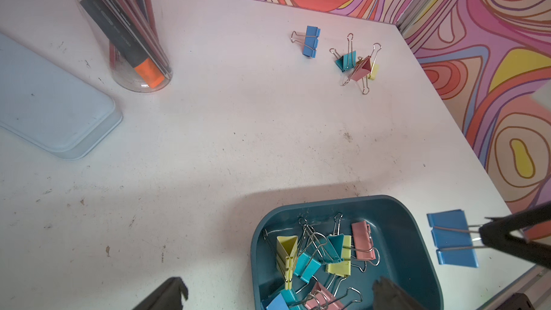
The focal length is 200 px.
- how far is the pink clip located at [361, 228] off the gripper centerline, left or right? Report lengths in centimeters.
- right 12.9cm
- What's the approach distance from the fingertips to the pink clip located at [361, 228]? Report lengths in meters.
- around 0.180m
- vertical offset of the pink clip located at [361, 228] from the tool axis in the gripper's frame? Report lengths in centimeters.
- down 11.9cm
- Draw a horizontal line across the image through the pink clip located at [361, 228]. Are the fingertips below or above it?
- below
